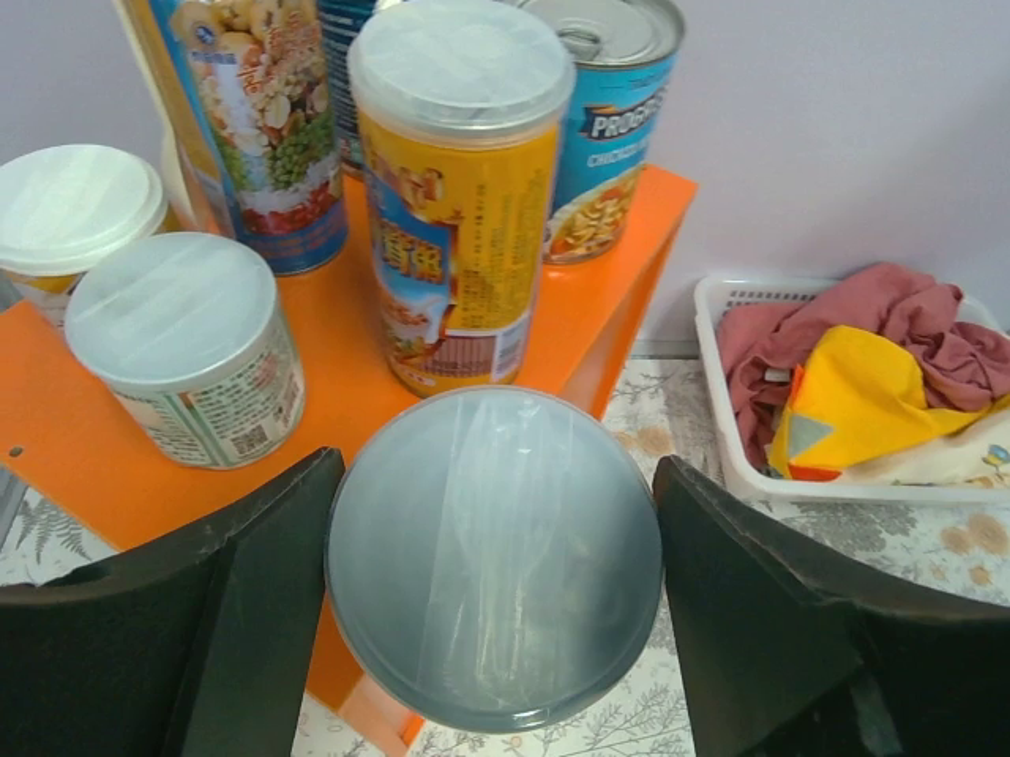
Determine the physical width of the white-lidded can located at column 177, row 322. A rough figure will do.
approx. 9 cm
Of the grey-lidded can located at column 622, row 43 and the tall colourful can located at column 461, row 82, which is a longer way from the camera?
the grey-lidded can
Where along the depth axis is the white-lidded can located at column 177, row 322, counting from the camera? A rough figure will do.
approx. 20 cm
